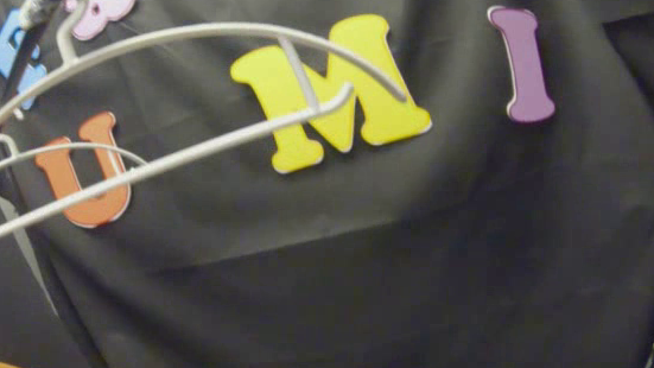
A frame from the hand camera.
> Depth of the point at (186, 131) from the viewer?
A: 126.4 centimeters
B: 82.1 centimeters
B
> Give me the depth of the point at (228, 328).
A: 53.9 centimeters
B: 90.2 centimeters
B
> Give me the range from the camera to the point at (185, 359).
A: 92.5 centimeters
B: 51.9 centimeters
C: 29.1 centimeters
A
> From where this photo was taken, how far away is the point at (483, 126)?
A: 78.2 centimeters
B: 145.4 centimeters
A
